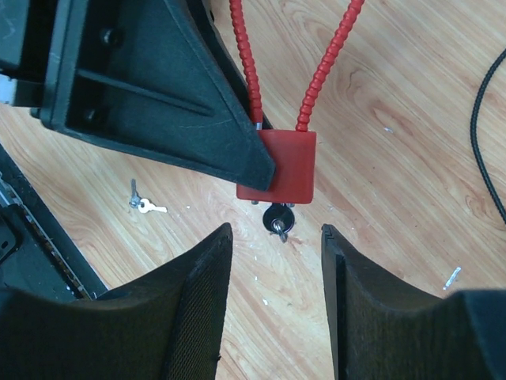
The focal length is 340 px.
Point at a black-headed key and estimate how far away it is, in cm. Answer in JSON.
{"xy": [278, 218], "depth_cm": 15.8}
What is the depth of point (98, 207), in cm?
40.4
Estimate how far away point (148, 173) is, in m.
0.39
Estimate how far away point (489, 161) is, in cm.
32.5
